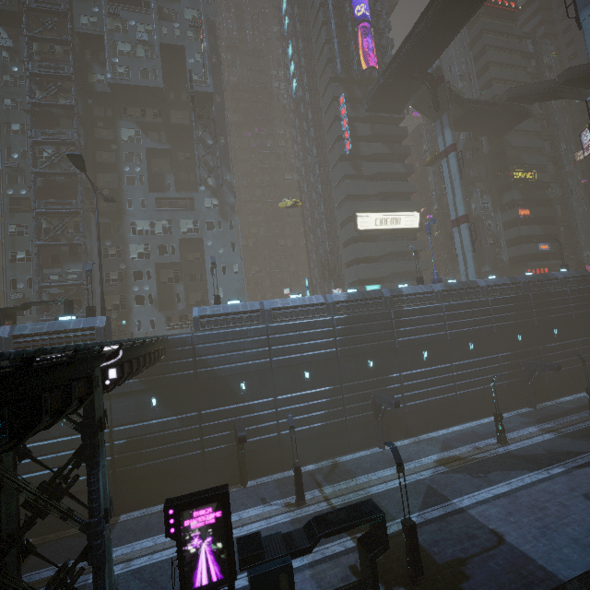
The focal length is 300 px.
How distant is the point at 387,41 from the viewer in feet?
144

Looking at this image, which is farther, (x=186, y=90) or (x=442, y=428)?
(x=186, y=90)

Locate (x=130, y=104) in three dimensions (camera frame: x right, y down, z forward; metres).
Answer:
(-21.02, -24.32, 37.69)

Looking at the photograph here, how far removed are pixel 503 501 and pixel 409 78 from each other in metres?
44.2

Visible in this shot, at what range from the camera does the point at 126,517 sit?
20.3 meters

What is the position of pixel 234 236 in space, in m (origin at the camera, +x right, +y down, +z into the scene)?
(-8.05, -7.81, 39.34)

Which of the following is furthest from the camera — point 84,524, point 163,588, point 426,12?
point 426,12

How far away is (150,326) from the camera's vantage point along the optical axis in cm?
3547

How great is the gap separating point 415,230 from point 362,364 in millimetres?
26419

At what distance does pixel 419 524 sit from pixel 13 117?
179 feet

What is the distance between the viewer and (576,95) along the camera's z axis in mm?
36281

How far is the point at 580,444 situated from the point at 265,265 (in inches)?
2147

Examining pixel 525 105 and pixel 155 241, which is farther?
pixel 525 105

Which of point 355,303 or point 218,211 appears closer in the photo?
point 355,303

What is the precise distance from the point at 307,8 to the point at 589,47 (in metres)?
42.8

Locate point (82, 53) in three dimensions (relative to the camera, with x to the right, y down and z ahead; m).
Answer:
(-25.50, -28.93, 35.41)

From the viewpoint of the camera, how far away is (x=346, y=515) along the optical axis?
12258 millimetres

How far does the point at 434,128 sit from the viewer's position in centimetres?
5253

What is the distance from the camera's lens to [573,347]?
111 feet

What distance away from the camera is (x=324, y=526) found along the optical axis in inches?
463

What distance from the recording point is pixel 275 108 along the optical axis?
7050 cm

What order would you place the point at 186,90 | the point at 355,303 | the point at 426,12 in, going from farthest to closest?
the point at 186,90, the point at 426,12, the point at 355,303

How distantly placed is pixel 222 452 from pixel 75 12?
5053cm
